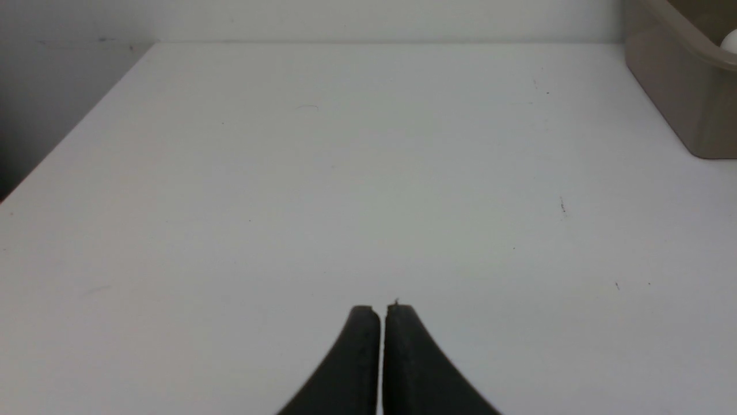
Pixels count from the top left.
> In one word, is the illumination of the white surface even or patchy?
Even
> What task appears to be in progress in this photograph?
No specific task is evident, as the gripper is merely positioned over a mostly empty white surface.
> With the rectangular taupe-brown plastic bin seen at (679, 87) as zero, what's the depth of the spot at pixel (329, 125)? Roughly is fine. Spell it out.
six centimetres
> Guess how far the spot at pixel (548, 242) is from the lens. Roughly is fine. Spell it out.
thirty-three centimetres
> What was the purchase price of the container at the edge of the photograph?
The photograph cannot show its price.
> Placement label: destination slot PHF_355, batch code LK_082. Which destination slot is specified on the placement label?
The specified destination slot is PHF_355.
